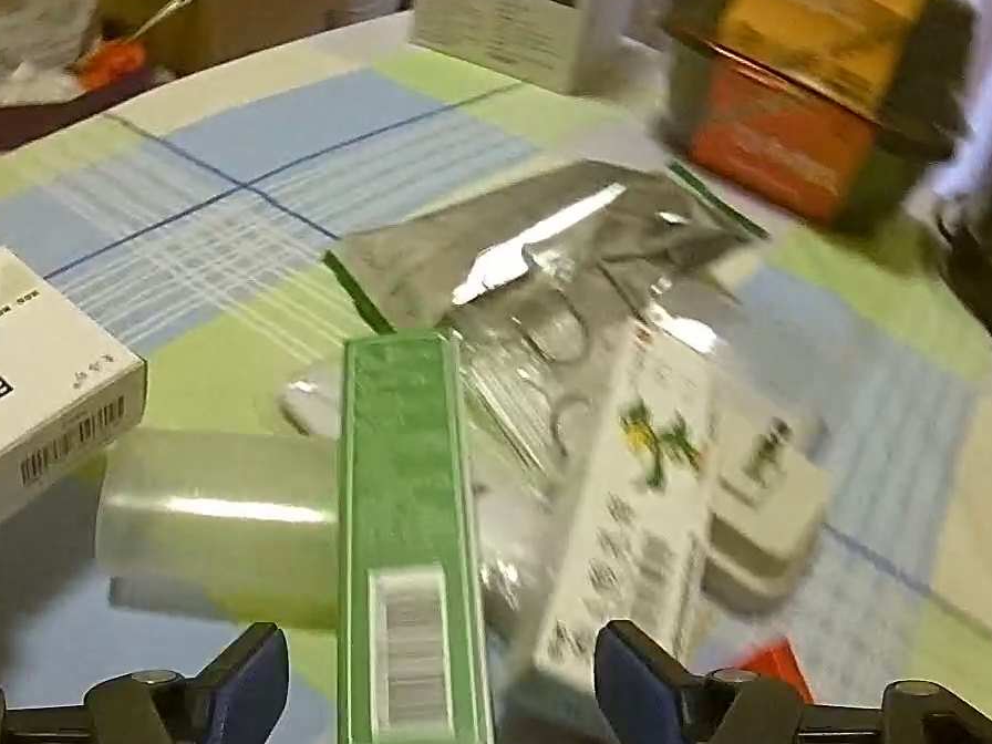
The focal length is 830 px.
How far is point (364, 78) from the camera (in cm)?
51.3
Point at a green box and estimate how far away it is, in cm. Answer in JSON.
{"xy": [417, 719], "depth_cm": 15.7}
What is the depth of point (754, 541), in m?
0.251
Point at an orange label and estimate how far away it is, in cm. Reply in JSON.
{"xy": [767, 134], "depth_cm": 45.2}
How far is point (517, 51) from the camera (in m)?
0.540
